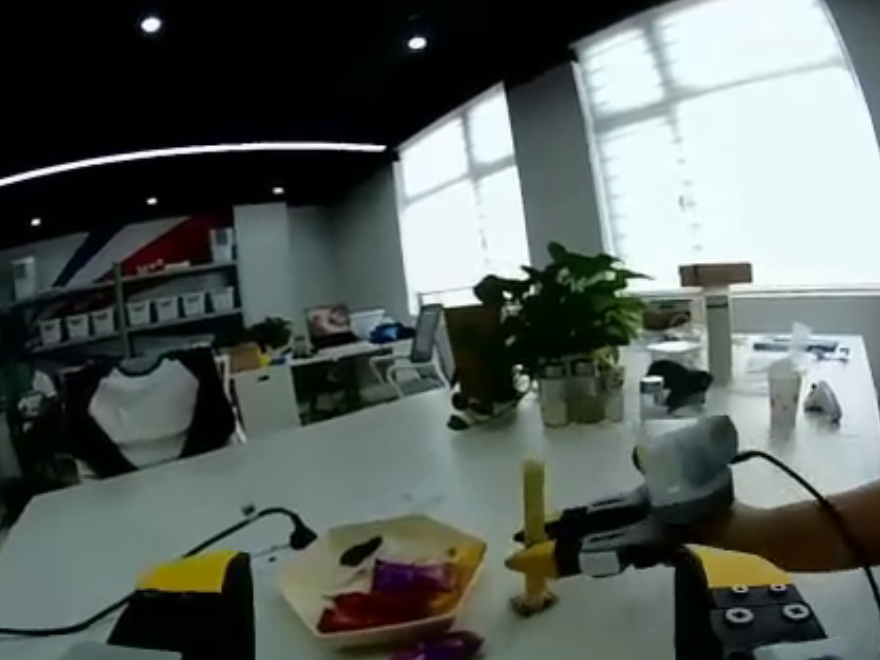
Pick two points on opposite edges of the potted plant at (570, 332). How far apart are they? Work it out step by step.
Physical size ≈ 29.2 cm
Endpoints: (517, 363), (634, 296)
Size in pixels = √((634 - 517)² + (363 - 296)²) = 135 px
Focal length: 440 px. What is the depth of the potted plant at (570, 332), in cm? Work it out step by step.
Distance = focal length × physical size / size in pixels = 440 × 29.2 / 135 = 95.2 cm
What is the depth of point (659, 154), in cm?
211.4
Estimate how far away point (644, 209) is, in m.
2.277
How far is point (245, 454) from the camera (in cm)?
88.5
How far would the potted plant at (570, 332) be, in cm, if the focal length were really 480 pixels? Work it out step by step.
Distance = focal length × physical size / size in pixels = 480 × 29.2 / 135 = 103.8 cm
